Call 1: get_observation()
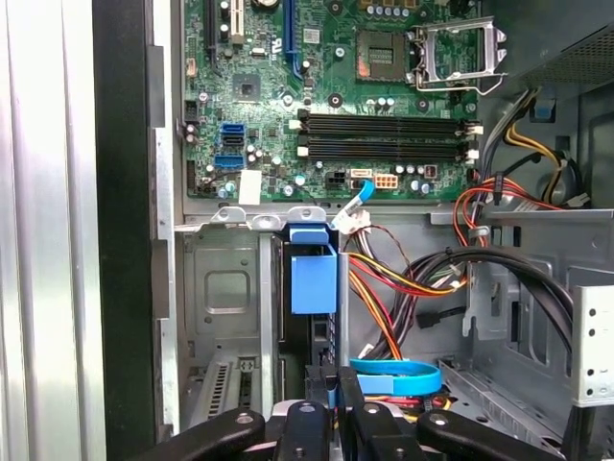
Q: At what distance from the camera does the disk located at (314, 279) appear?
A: Around 16.9 cm.
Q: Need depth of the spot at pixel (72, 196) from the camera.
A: The depth is 30.3 cm.
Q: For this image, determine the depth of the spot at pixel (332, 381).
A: The depth is 15.5 cm.
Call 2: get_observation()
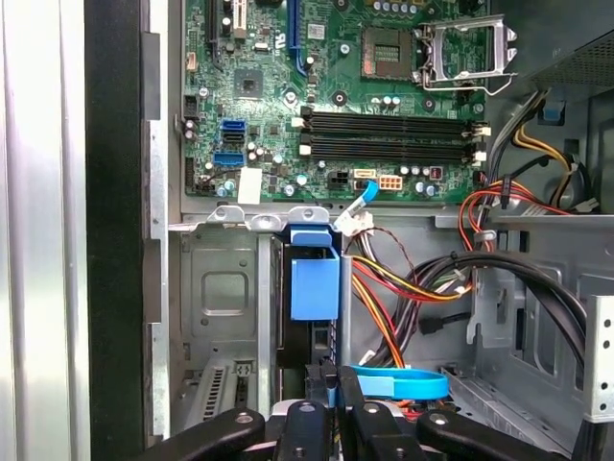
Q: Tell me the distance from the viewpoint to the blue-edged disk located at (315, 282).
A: Roughly 16.0 cm from the viewpoint.
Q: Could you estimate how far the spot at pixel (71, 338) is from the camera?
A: Depth: 30.0 cm.
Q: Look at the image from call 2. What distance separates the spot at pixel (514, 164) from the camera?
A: I'd estimate 33.1 cm.
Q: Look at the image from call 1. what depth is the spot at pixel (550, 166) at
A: 34.5 cm.
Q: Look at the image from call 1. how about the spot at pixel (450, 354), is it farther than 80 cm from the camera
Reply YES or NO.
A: NO
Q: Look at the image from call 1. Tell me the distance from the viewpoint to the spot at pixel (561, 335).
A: Estimated at 21.7 cm.
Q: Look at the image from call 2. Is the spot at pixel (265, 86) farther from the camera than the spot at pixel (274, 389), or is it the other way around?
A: The spot at pixel (265, 86) is more distant.
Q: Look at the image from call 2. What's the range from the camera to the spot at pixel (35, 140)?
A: Roughly 28.9 cm.
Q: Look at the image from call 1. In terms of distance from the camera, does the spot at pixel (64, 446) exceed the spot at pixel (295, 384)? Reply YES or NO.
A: YES
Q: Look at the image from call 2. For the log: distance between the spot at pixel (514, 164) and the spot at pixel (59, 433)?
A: About 44.2 cm apart.
